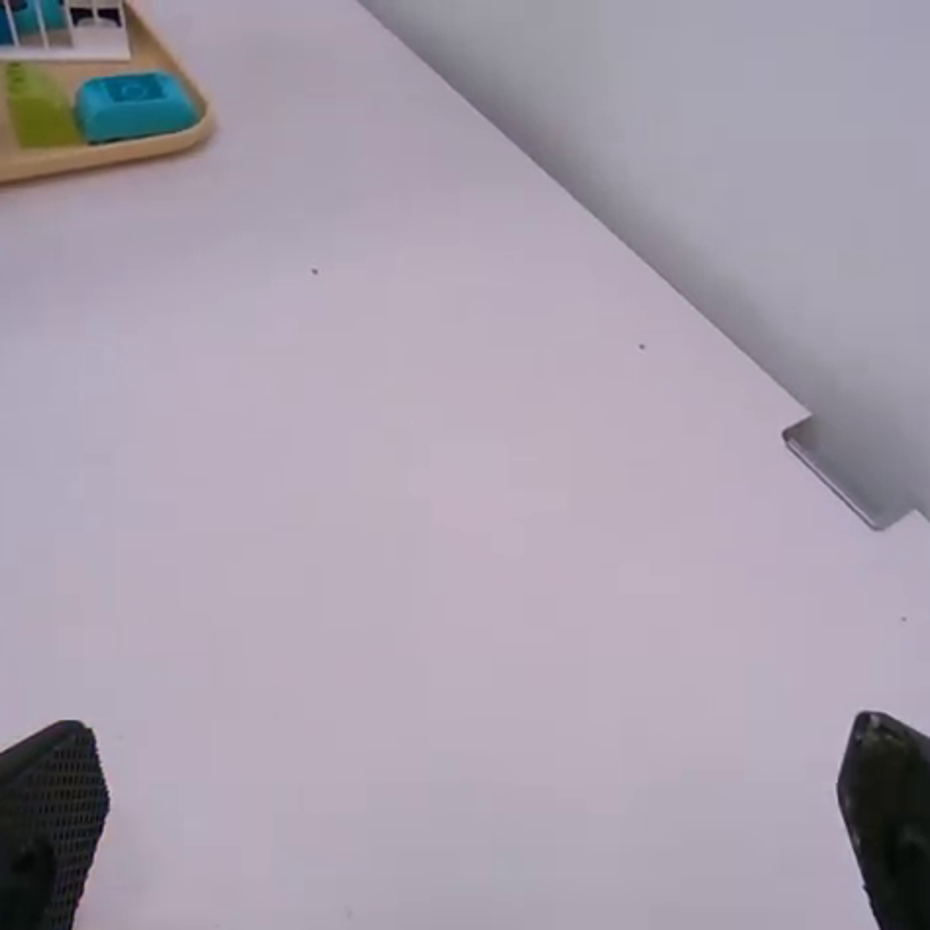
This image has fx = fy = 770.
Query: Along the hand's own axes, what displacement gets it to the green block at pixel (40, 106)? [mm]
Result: left: 228 mm, up: 73 mm, forward: 379 mm
